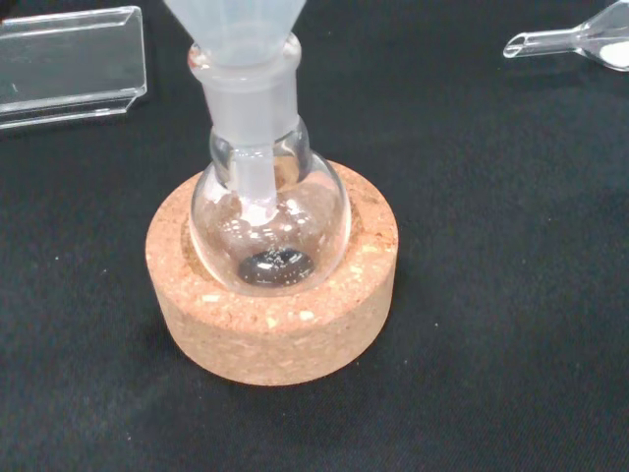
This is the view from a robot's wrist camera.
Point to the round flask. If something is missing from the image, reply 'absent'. [267, 221]
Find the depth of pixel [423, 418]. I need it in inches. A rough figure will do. 7
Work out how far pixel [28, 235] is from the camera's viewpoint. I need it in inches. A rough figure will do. 9
